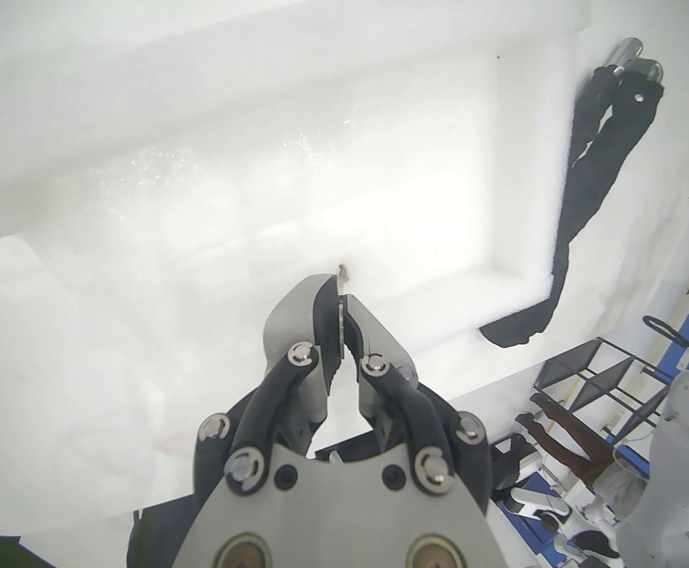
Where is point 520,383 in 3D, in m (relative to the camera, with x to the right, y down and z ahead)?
(1.459, 0.718, 2.028)

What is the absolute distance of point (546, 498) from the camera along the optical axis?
2111 mm

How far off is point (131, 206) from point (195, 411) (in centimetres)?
13.0

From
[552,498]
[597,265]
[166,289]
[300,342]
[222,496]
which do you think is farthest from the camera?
[552,498]

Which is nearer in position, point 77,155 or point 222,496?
point 222,496

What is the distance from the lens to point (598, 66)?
0.597ft

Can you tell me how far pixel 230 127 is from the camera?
113mm

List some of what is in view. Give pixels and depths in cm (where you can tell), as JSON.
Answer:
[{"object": "thin metal key", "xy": [341, 302]}, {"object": "foam", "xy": [268, 187], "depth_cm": 12.5}]

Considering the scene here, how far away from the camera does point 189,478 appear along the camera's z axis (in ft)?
0.68

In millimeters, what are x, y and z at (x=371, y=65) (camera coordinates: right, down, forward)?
(16, -119, 128)

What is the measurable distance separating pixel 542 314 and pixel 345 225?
0.22 metres

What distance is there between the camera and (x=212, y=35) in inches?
4.00

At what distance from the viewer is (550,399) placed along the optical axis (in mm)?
2048

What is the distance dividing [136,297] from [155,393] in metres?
0.06

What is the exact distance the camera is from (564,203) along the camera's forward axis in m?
0.20

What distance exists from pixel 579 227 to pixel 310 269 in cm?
21.7

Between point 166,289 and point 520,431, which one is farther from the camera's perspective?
point 520,431

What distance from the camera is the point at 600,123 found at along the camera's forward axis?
196 millimetres
